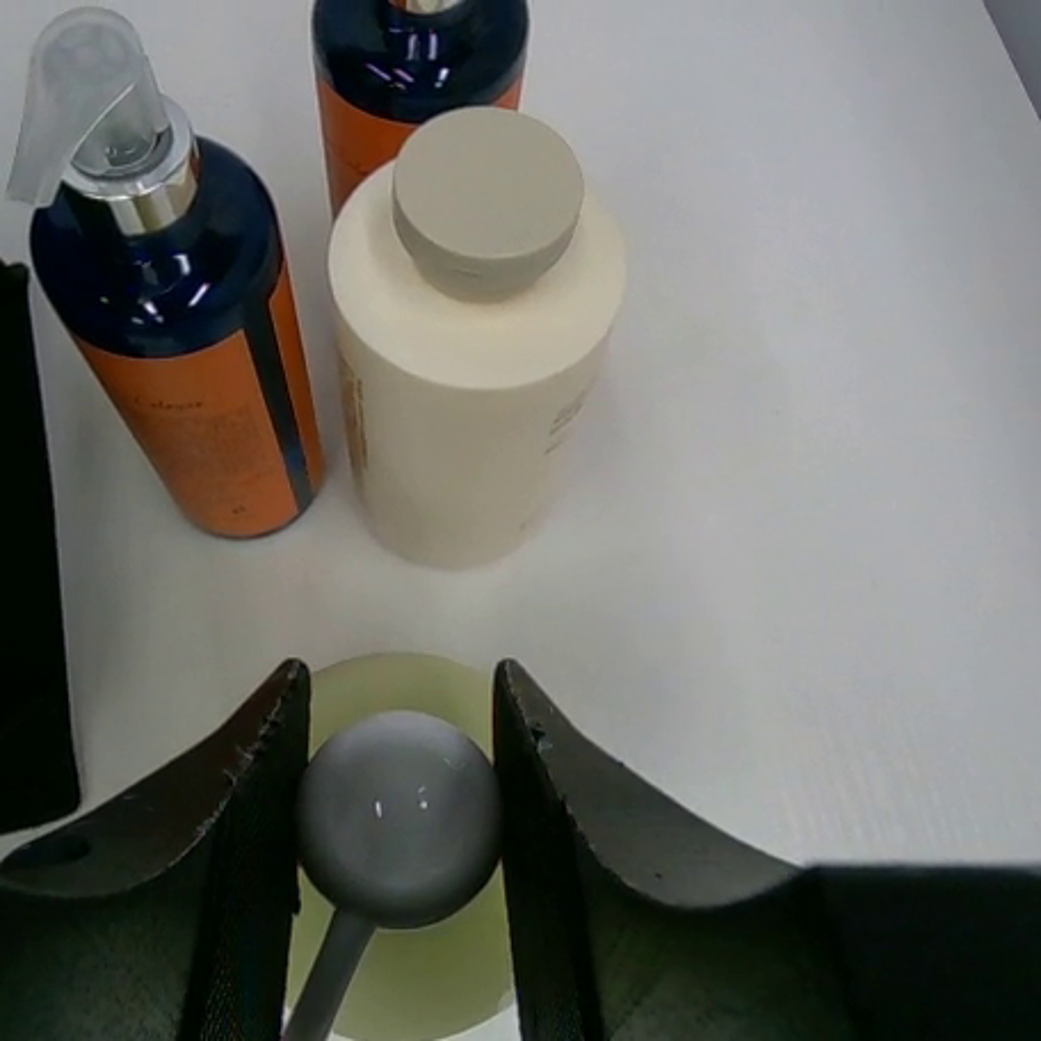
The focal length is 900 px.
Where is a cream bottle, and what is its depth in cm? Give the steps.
Location: (471, 389)
Edges: (339, 350), (612, 323)
Span in the image = sqrt((612 - 339)**2 + (350 - 323)**2) = 274 px
Physical span ~ 6.2 cm
Depth = focal length * physical span / span in the image = 900 * 6.2 / 274 = 20.4 cm
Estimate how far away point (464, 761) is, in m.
0.12
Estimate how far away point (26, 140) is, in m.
0.15
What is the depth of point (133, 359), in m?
0.20
